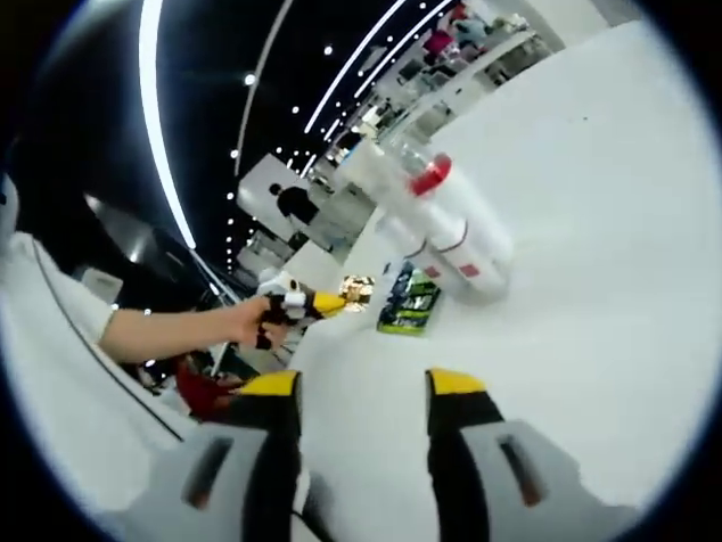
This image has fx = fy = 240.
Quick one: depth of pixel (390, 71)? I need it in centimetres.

395.4 cm

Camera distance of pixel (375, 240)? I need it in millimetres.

619 mm

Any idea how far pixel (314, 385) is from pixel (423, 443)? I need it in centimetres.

27.7 cm

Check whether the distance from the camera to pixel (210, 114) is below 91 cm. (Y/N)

N

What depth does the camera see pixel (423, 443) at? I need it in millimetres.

162 mm

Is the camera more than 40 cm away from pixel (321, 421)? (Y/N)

N

